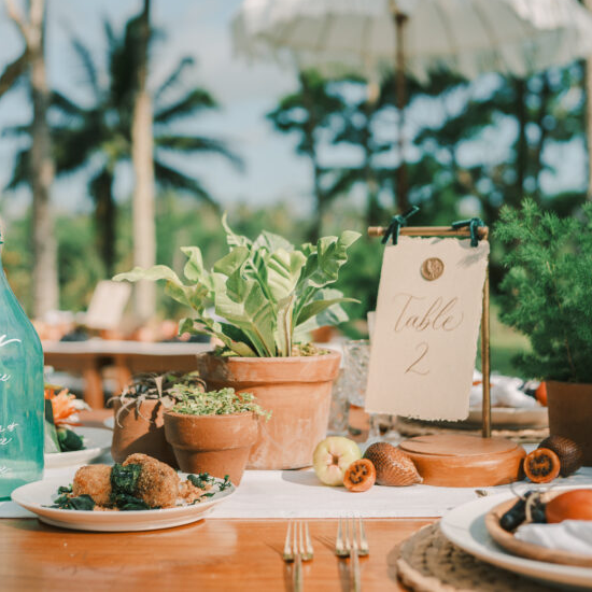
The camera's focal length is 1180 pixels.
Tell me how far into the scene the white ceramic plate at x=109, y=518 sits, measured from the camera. 1.26 m
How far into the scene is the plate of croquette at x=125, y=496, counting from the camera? 1.30 m
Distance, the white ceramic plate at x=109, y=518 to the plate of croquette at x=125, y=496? 0.04 m
